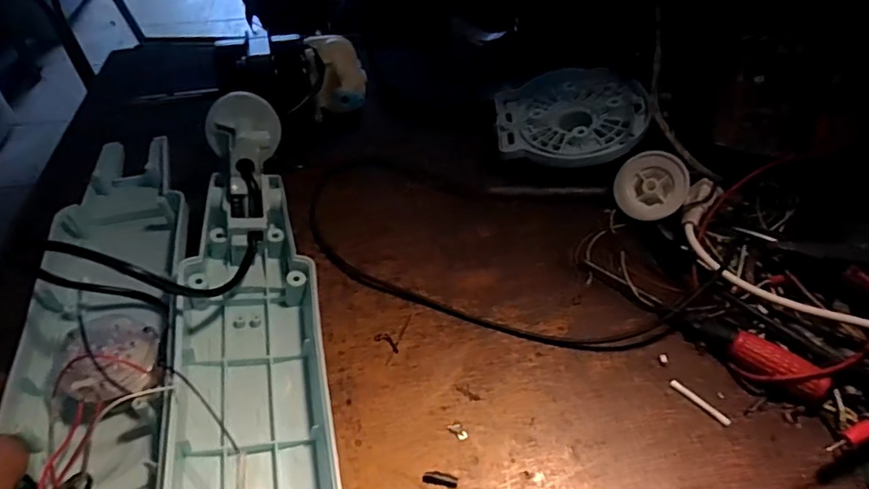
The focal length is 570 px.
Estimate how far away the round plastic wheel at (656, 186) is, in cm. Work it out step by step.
Edges: (612, 185), (690, 185)
Real span ≈ 5.8 cm
Span in pixels = 690 - 612 = 78 px
Depth = focal length × real span / span in pixels = 570 × 5.8 / 78 = 42.4 cm
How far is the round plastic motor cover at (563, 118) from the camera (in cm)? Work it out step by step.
Edges: (495, 124), (649, 112)
Real span ≈ 13.0 cm
Span in pixels = √((649 - 495)² + (124 - 112)²) = 154 px
Depth = focal length × real span / span in pixels = 570 × 13.0 / 154 = 48.1 cm
